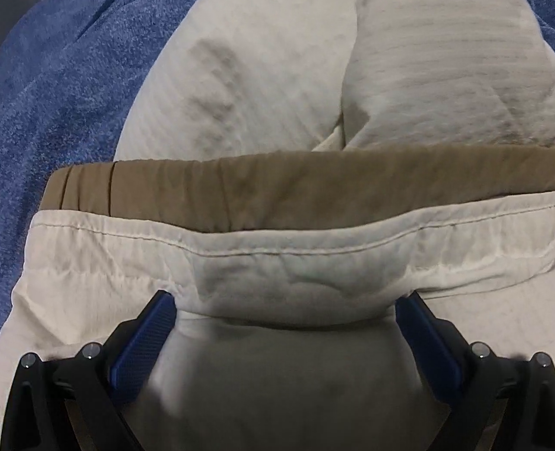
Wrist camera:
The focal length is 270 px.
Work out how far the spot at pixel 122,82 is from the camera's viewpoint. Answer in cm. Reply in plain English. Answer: 14.5 centimeters.
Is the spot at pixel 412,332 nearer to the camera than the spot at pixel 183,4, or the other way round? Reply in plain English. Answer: I'd say the spot at pixel 412,332.
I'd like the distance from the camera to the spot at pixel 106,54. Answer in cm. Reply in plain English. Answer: About 14.4 centimeters from the camera.
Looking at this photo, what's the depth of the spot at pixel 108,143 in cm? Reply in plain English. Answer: The spot at pixel 108,143 sits about 13.6 centimeters away.
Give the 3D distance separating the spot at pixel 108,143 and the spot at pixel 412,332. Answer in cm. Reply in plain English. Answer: Best guess: 18.9 centimeters.
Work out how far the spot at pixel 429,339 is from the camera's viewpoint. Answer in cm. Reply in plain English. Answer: About 7.6 centimeters from the camera.
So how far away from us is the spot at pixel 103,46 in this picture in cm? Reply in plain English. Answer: 14.5 centimeters.
